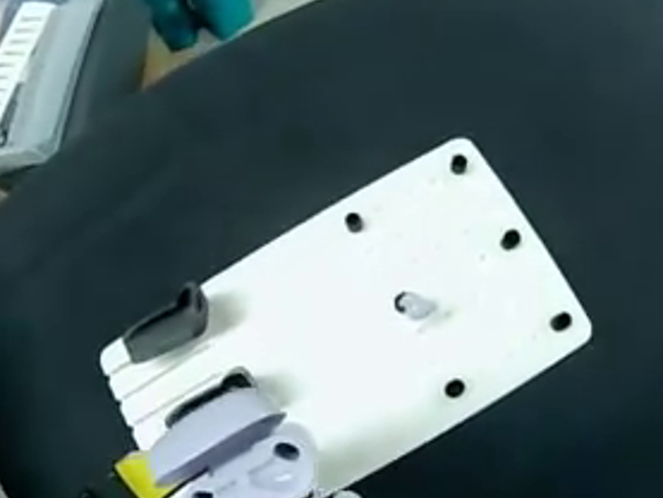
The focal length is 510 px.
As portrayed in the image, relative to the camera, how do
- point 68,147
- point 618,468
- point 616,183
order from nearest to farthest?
point 618,468, point 616,183, point 68,147

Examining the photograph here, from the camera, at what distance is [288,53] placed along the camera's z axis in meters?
0.383

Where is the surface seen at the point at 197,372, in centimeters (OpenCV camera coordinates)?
(-8.8, 7.9, 31.4)

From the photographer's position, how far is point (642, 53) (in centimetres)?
35.0

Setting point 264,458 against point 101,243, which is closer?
point 264,458

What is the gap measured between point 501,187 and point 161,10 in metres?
1.214

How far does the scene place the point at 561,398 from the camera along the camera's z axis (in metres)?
0.286

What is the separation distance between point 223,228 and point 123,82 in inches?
17.53

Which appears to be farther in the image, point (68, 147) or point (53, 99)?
point (53, 99)

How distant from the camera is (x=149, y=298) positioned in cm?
34.1

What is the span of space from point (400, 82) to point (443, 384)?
0.219 m

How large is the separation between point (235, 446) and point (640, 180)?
330 mm

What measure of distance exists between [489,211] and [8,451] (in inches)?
16.10

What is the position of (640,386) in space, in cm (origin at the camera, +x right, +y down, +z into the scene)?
(20.7, 8.3, 28.2)

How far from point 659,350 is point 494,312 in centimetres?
12.5

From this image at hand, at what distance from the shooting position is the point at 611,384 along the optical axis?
28.5cm

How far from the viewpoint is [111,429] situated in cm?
31.8

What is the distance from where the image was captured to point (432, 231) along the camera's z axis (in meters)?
0.320

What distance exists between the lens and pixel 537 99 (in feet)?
1.134

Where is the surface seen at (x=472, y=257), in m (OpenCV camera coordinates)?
(0.089, 0.004, 0.312)

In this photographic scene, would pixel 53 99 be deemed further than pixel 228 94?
Yes

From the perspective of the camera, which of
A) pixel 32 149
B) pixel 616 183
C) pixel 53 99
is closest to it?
pixel 616 183

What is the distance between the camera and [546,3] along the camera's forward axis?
1.220ft
